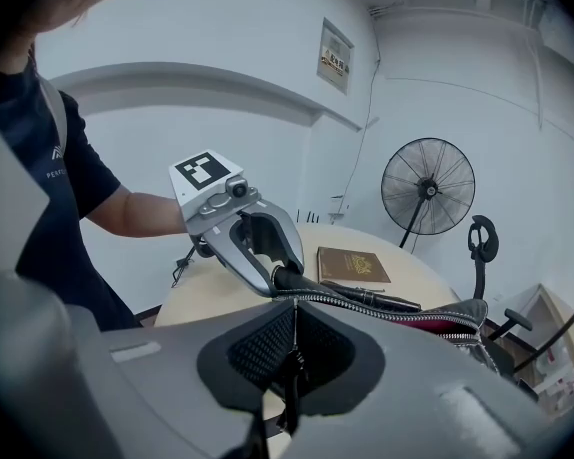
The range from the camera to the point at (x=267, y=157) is 40 inches.
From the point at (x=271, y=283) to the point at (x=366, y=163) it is 68 inches.
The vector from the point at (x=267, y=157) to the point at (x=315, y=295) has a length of 42 inches.
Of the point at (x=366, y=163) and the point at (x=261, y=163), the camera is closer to the point at (x=261, y=163).
